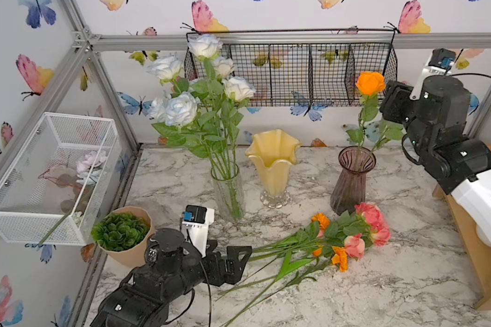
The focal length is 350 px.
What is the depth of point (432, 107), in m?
0.52
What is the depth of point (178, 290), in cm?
57.8
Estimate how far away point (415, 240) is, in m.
1.00
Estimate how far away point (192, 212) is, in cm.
63.1
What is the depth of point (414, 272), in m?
0.94
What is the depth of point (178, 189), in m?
1.12
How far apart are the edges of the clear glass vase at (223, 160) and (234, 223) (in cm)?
20.5
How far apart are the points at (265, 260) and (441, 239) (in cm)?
50.5
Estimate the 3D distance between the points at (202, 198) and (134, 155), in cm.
36.5
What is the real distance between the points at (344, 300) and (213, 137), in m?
0.52
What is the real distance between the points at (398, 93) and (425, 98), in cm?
10.0
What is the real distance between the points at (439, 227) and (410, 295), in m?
0.24
